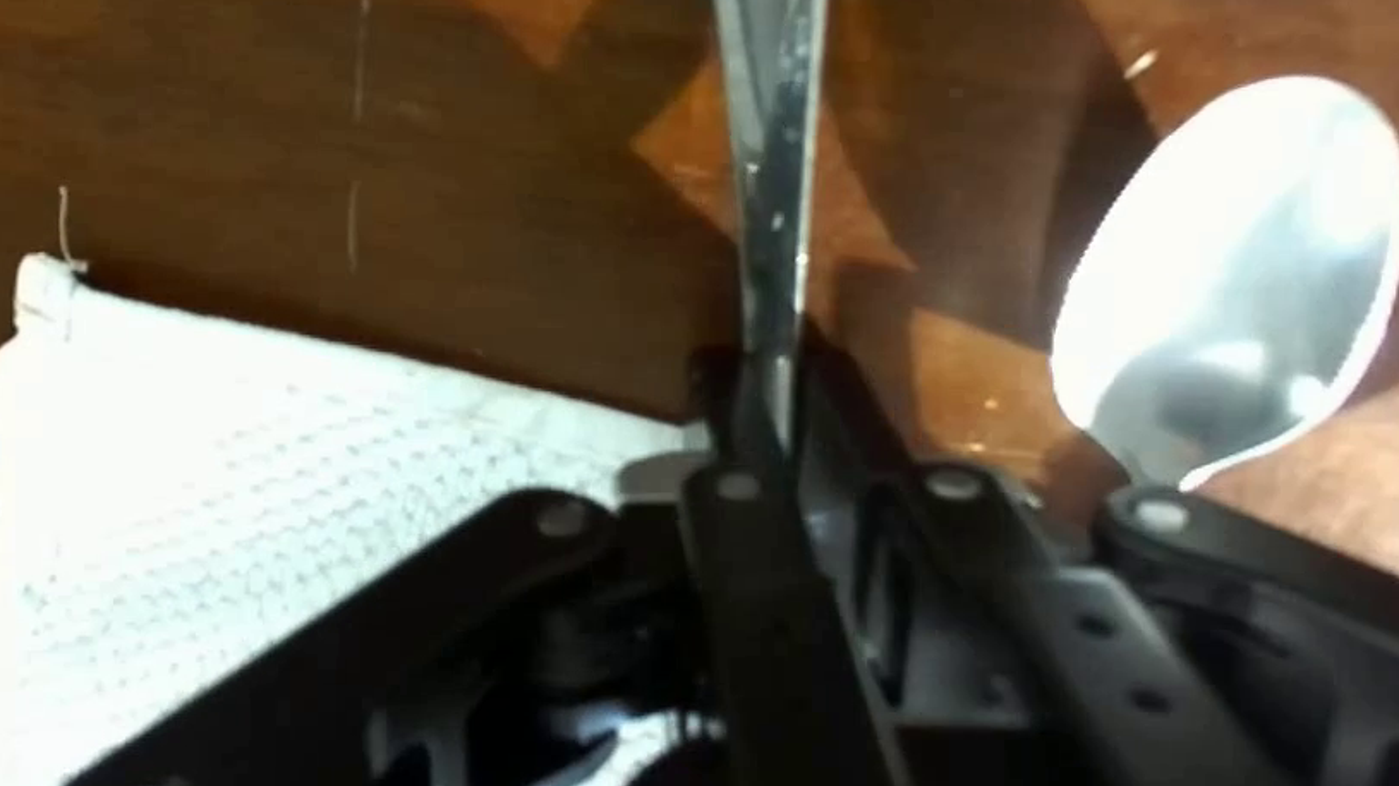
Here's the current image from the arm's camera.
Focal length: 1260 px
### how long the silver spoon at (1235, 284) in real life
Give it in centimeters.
5.0

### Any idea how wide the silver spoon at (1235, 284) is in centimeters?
3.5

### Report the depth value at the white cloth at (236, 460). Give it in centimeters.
19.0

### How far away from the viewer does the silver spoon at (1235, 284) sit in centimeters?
14.6

